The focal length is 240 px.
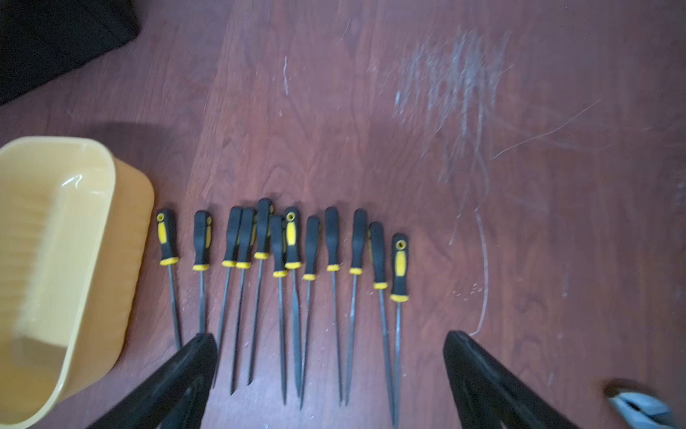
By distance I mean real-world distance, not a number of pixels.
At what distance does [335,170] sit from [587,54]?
30.9cm

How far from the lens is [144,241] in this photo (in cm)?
27.5

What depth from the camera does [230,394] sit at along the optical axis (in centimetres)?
24.0

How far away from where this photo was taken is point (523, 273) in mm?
236

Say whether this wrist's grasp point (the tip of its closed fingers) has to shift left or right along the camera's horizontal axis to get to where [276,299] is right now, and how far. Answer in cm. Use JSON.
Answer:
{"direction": "left", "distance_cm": 5.8}

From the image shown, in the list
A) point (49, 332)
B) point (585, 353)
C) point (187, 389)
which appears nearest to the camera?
point (187, 389)

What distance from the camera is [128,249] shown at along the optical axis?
0.25m

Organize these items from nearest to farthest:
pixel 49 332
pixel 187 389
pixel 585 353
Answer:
pixel 187 389
pixel 585 353
pixel 49 332

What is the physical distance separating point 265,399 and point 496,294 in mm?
245

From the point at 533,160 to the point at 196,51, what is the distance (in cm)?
42.5

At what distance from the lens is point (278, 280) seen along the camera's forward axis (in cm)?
25.5

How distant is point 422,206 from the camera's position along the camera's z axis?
255mm

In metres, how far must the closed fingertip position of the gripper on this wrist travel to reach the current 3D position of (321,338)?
0.16

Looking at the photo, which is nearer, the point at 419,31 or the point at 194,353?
the point at 194,353

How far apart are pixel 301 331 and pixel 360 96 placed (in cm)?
25.2

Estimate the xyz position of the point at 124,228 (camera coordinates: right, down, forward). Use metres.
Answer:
(-0.211, 0.016, 0.245)

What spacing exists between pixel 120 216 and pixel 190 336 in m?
0.14

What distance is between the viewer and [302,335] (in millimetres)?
243

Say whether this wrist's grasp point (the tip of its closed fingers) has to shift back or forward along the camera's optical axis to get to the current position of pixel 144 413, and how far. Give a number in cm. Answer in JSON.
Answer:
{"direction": "back", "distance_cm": 3.5}

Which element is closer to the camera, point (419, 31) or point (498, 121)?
point (498, 121)

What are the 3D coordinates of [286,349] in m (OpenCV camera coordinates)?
(-0.046, 0.129, 0.242)

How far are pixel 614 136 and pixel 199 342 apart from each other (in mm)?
399

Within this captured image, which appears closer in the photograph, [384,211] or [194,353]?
[194,353]

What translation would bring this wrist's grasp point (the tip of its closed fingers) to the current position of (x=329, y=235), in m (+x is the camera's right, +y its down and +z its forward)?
(-0.004, -0.028, 0.149)

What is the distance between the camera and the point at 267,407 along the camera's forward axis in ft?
0.77

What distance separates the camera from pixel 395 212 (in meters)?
0.26

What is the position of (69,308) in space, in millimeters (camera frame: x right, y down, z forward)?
(-299, 104, 274)
